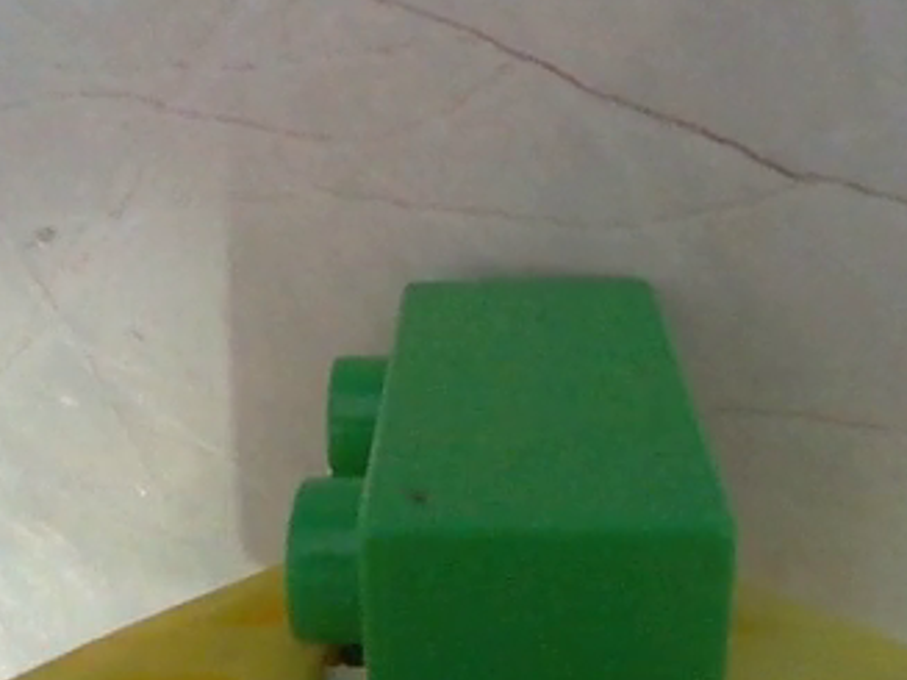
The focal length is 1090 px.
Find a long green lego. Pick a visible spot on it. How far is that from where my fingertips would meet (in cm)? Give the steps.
Where the fingertips would meet: pixel (498, 620), depth ≈ 9.3 cm
Long green lego: pixel (514, 537), depth ≈ 5.7 cm
Forward = object depth - fingertip depth = 5.7 - 9.3 = -3.6 cm
Right of the fingertips ≈ 0.0 cm
Down from the fingertips ≈ -1.8 cm
Total distance = sqrt(forward^2 + right^2 + down^2) = sqrt((-3.6)^2 + 0.0^2 + (-1.8)^2) = 4.0 cm
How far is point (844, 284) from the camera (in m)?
0.080
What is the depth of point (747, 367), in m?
0.084
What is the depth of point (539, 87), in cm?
8.0
